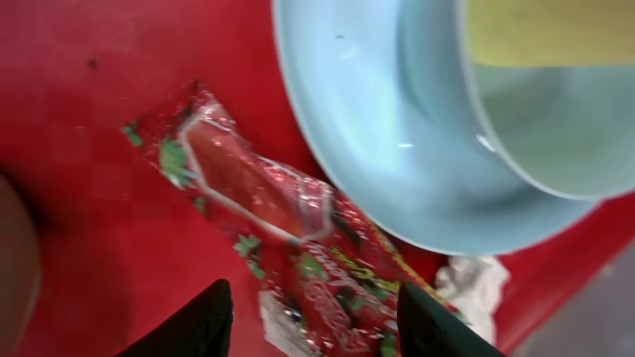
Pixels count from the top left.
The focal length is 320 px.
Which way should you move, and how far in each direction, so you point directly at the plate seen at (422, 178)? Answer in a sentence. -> Centering the claw on the plate means moving it 47mm right and 12mm up.
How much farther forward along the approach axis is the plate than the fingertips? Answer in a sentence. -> The along-axis distance from the fingertips to the plate works out to 57mm.
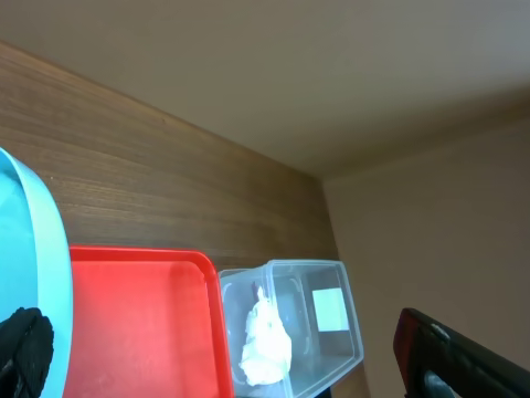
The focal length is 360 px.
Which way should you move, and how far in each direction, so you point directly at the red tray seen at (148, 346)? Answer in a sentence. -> Centering the claw on the red tray means moving it 84mm left and 253mm down.
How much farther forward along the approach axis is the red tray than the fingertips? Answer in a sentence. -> The along-axis distance from the fingertips to the red tray works out to 218mm.
